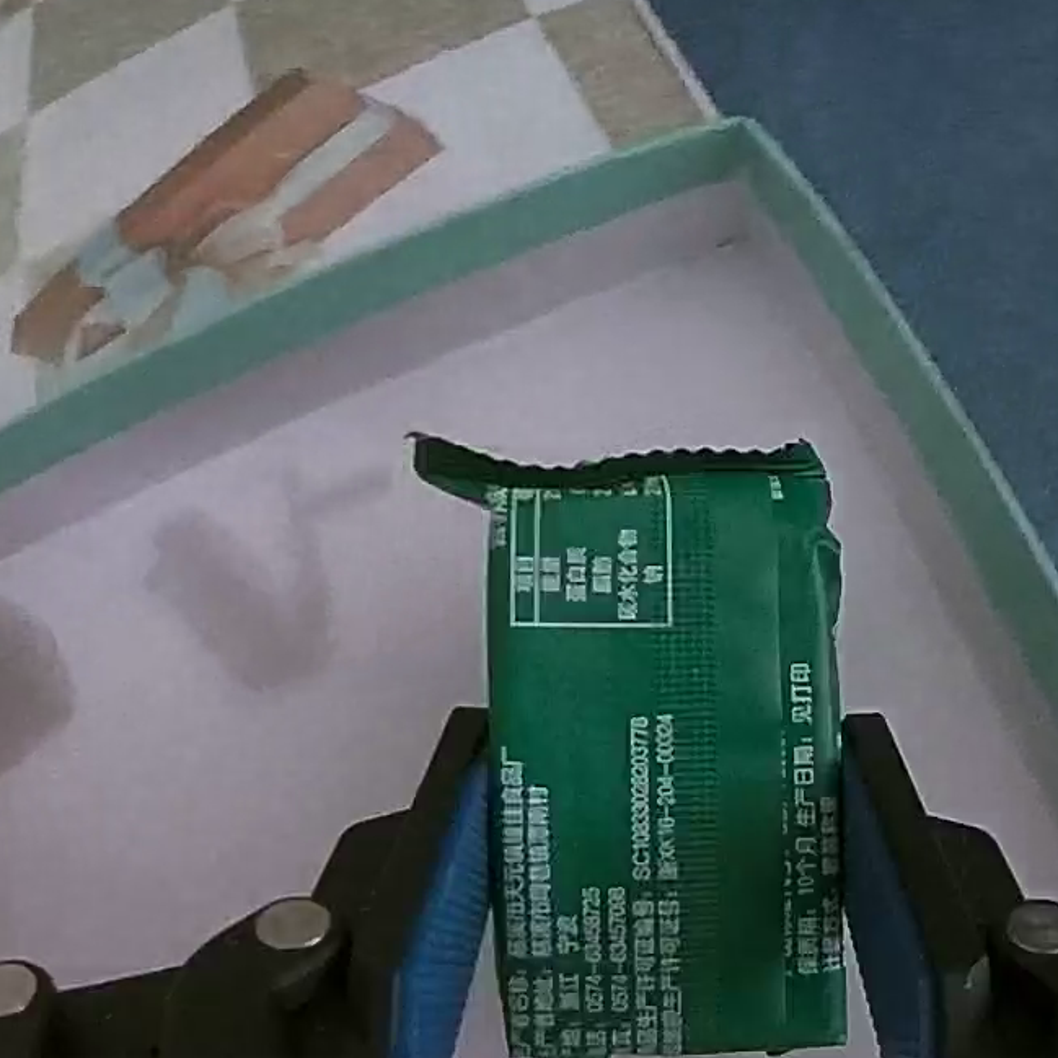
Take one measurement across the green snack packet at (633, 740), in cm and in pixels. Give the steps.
Actual size ≈ 3.7 cm
Edges: (495, 754), (837, 720)
Apparent size = sqrt((837 - 495)^2 + (754 - 720)^2) = 344 px
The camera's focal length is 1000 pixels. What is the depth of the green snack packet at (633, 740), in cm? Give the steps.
Distance = focal length * actual size / apparent size = 1000 * 3.7 / 344 = 10.8 cm
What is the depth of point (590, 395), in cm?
16.9
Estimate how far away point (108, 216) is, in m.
0.20
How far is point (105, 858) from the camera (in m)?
0.14
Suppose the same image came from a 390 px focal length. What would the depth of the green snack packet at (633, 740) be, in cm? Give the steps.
Distance = focal length * actual size / apparent size = 390 * 3.7 / 344 = 4.2 cm
